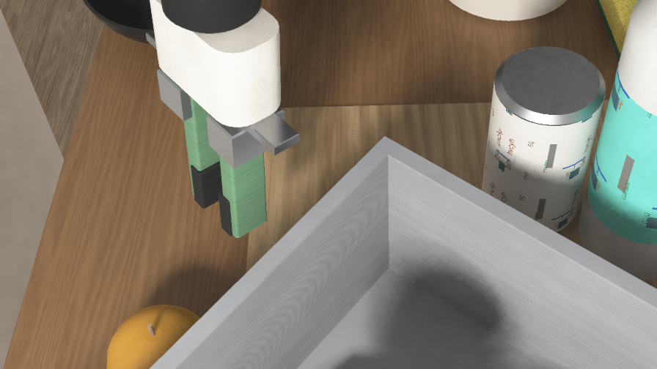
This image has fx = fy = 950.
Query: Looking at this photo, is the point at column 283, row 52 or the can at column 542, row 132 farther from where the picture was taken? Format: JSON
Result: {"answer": "point at column 283, row 52"}
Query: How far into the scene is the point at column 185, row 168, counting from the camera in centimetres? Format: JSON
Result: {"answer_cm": 70.8}
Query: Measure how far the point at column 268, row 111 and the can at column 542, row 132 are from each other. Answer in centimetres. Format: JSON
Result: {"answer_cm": 17.7}
